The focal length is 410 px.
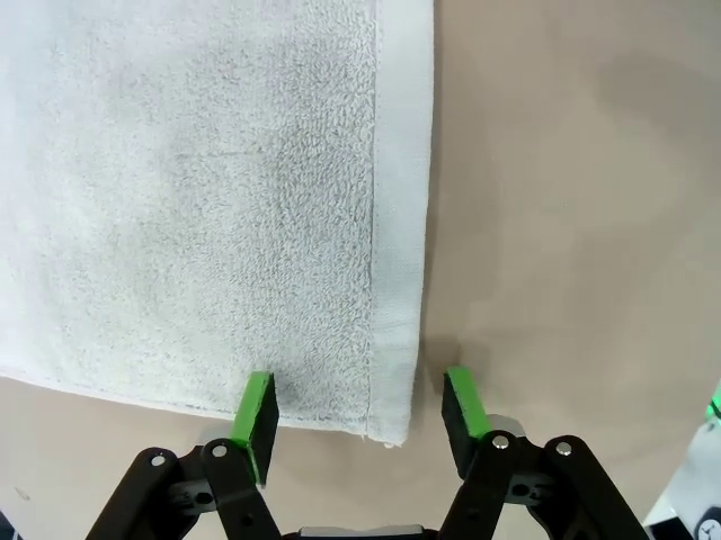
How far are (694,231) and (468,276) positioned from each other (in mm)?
100

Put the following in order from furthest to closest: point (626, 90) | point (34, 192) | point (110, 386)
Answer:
point (110, 386), point (34, 192), point (626, 90)

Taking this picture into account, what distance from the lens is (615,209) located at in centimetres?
12.5

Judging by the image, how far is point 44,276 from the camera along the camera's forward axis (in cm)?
15.0

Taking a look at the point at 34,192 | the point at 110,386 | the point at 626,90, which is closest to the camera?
the point at 626,90

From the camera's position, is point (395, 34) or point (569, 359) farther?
point (569, 359)

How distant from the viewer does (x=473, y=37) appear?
109 millimetres

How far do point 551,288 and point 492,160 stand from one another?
5.1 centimetres

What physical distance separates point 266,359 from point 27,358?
148 millimetres

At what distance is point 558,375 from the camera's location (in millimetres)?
150

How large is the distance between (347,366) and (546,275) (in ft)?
0.267

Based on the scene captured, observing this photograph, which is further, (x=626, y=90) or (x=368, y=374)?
(x=368, y=374)

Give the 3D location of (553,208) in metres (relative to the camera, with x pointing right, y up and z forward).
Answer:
(0.066, 0.023, 0.127)

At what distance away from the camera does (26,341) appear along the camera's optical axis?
165 mm

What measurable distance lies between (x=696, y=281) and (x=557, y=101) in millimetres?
100

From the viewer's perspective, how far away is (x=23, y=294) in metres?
0.154

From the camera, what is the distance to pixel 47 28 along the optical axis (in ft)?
0.359

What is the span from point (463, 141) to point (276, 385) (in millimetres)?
116

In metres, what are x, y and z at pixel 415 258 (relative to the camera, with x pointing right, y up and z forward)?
(0.019, 0.006, 0.137)

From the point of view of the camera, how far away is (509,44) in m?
0.109

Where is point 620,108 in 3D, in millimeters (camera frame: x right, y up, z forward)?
(90, 58, 112)

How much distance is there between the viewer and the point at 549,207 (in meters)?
0.127
